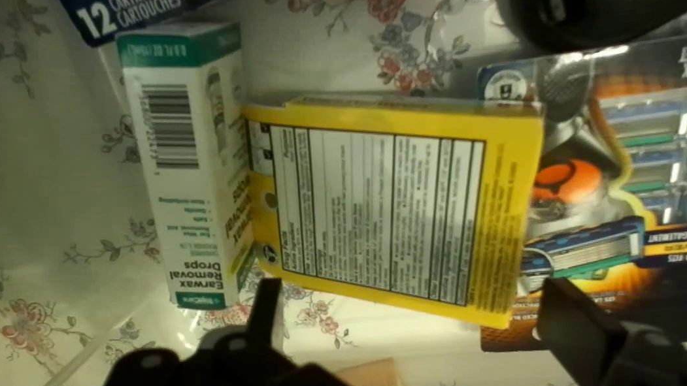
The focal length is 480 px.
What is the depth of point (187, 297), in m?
0.187
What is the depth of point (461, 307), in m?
0.181
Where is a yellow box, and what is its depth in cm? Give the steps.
Position in the image: (391, 176)
Edge pixels: (252, 198), (526, 217)
Span in pixels = sqrt((526 - 252)^2 + (217 - 198)^2) = 275 px
Physical span ≈ 10.4 cm
Distance from the camera = focal length * physical span / span in pixels = 480 * 10.4 / 275 = 18.2 cm
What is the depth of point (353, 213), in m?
0.179
